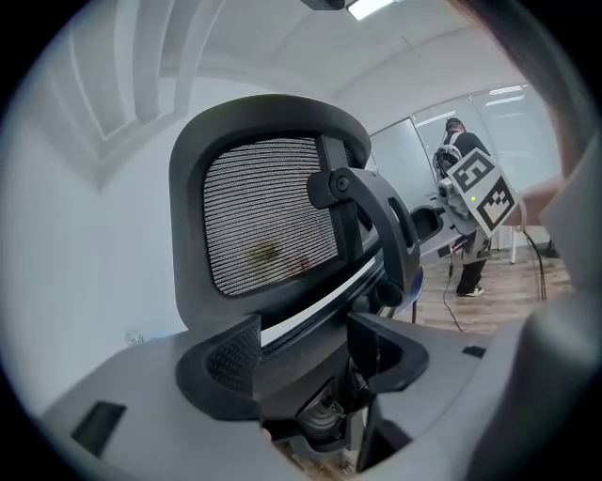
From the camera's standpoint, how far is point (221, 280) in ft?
0.286

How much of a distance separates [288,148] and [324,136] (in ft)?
0.112

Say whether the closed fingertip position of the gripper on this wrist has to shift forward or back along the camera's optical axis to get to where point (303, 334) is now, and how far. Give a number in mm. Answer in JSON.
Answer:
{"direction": "back", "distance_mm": 34}

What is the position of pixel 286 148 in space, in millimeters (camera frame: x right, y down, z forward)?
(-12, -73, 100)

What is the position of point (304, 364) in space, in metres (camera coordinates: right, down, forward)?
(0.002, 0.081, 0.076)

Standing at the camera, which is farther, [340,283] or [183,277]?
[340,283]

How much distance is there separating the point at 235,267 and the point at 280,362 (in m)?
0.068

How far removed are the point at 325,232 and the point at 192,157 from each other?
111 millimetres

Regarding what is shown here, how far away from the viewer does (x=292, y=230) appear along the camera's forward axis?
0.104m

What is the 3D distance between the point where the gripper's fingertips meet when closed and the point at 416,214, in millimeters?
244

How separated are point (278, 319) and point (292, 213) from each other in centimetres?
7.8

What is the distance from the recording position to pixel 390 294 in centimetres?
9.1

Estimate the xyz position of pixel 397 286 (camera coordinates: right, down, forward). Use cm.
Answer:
(7.0, 3.3, 9.0)

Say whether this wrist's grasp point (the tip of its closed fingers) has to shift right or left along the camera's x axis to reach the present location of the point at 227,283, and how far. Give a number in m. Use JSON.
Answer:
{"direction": "left", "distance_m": 0.059}

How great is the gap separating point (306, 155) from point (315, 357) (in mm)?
151

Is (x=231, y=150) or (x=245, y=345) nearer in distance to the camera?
(x=245, y=345)

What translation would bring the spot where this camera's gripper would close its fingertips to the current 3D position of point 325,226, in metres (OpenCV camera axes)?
(0.011, -0.065, 0.002)

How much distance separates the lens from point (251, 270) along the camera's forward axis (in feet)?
0.313

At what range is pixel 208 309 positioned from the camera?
0.262ft

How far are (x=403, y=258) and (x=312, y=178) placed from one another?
0.091m

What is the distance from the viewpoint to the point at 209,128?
7.2cm

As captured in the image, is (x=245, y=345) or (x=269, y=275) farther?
(x=269, y=275)

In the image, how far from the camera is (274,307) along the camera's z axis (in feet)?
0.306

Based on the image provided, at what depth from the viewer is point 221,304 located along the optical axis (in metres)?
0.083

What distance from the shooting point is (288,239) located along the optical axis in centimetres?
10.3
